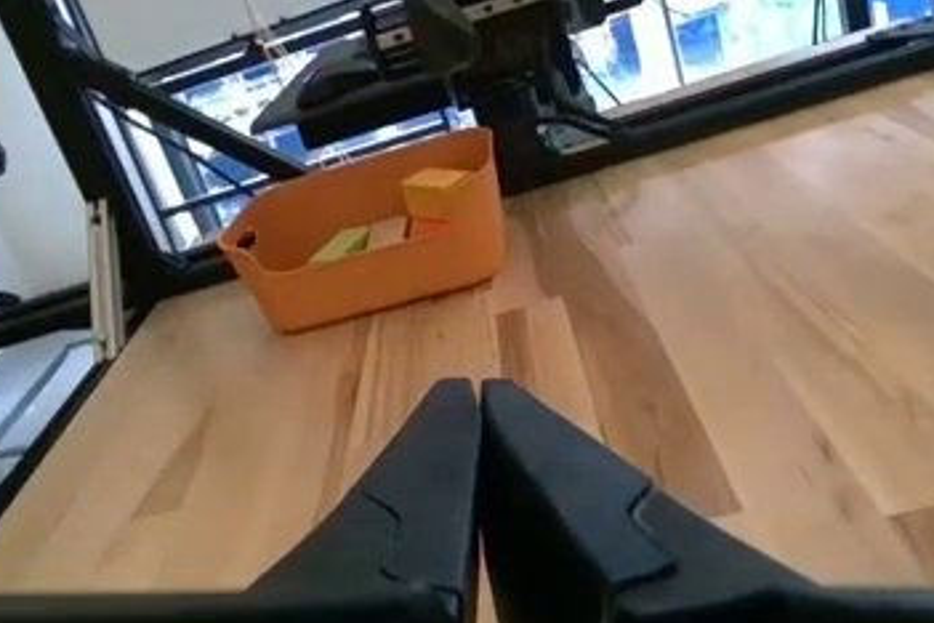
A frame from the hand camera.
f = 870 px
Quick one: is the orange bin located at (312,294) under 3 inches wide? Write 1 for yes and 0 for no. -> 0
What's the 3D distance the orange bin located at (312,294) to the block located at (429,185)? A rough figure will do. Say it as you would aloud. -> Five inches
